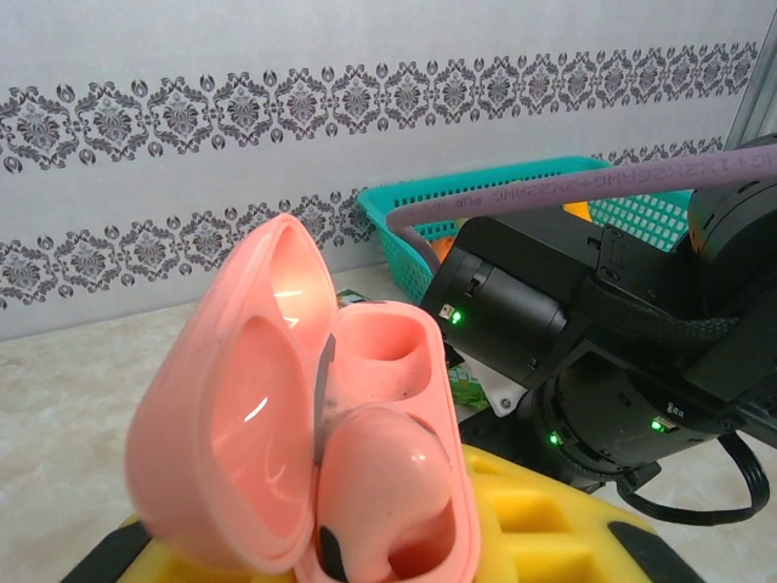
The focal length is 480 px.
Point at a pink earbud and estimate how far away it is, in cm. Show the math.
Position in the image: (386, 474)
Opposite edges: (319, 489), (449, 500)
Apparent size = sqrt((449 - 319)**2 + (500 - 489)**2) = 130 px
True size ~ 1.6 cm
Distance from the camera = focal length * true size / apparent size = 480 * 1.6 / 130 = 5.9 cm
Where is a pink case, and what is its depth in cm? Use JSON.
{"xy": [222, 470], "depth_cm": 4.9}
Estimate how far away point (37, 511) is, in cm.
33.0
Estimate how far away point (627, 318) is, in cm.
16.2
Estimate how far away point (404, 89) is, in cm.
52.6
